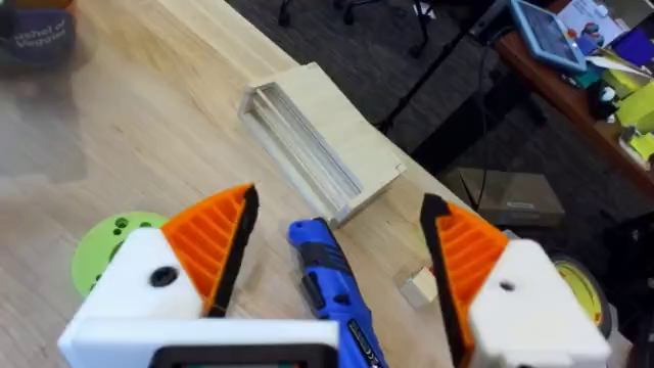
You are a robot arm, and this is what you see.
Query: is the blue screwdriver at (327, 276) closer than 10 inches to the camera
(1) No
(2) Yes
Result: 1
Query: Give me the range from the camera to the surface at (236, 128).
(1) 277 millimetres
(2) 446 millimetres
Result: 2
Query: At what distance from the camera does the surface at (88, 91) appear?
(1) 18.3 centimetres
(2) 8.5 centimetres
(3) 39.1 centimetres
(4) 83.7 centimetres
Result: 3
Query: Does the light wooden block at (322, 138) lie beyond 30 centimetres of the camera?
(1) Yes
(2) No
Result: 1
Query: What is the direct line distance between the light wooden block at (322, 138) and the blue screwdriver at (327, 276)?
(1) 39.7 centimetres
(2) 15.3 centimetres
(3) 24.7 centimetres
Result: 2
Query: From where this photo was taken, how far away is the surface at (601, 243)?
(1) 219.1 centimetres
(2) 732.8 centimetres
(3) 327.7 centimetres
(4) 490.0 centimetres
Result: 1
